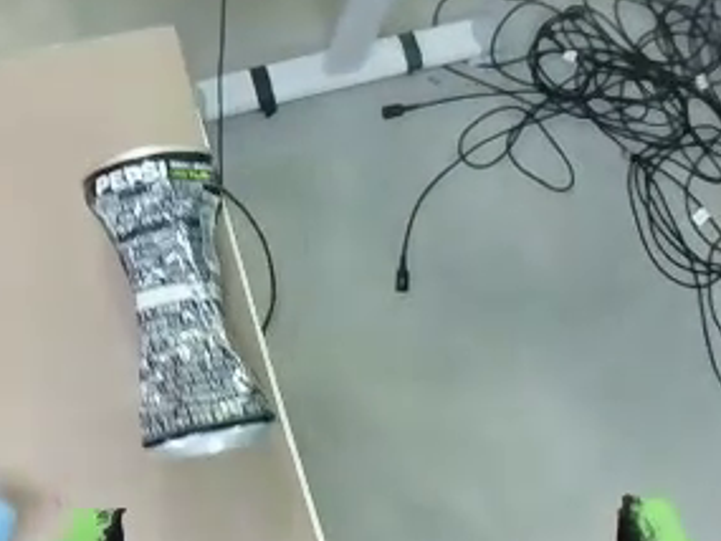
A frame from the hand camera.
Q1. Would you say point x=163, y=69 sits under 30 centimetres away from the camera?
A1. No.

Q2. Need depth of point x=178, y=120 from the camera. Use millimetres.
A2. I'd say 375 millimetres.

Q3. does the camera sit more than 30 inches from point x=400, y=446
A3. Yes.

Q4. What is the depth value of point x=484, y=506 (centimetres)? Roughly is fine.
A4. Around 125 centimetres.

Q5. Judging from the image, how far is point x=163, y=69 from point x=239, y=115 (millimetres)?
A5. ~920 millimetres

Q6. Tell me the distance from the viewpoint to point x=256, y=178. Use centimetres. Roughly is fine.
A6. It's about 127 centimetres away.

